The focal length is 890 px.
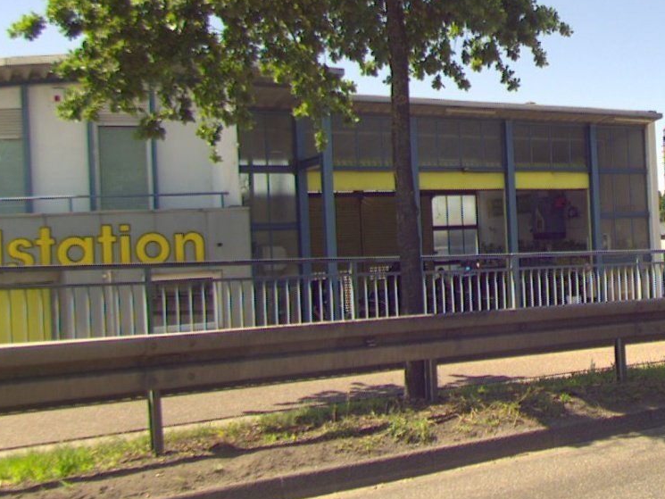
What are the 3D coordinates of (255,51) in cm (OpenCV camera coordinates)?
(-66, -173, 834)

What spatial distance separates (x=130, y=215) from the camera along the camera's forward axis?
59.8 feet

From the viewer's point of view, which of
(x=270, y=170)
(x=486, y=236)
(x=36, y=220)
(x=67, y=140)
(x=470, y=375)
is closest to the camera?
(x=470, y=375)

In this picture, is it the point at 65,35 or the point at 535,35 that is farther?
the point at 535,35

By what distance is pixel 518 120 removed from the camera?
81.8 feet

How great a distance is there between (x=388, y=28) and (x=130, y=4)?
2614mm

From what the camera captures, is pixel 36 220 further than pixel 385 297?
No

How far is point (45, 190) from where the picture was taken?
19.4 meters

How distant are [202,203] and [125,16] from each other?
1277cm

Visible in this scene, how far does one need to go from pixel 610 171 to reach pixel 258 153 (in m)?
11.1

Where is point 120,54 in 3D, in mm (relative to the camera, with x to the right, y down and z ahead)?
(-1401, -1289, 6482)

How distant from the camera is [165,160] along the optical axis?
1969 centimetres

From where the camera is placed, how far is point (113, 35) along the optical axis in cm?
653

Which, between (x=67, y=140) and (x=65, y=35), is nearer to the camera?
(x=65, y=35)

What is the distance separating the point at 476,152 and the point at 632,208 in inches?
233

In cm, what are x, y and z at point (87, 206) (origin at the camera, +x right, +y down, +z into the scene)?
(-478, -84, 1937)

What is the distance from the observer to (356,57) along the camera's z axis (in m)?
7.23

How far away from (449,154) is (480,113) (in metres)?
1.52

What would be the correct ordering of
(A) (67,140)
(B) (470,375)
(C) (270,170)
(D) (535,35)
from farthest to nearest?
(C) (270,170), (A) (67,140), (B) (470,375), (D) (535,35)

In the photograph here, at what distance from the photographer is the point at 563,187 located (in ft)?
84.4

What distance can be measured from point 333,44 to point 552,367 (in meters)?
4.27

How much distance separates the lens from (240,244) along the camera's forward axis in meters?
18.8

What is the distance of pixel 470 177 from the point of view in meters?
24.3
